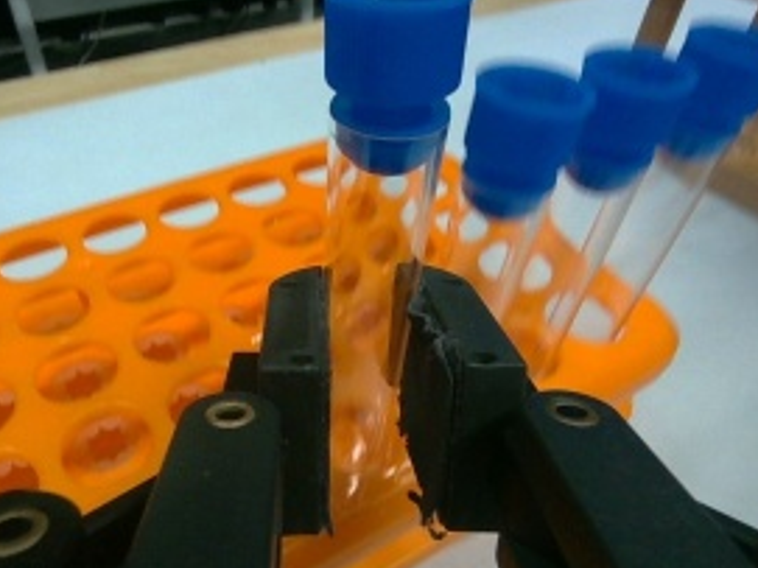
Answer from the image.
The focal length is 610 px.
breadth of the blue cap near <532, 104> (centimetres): 1.4
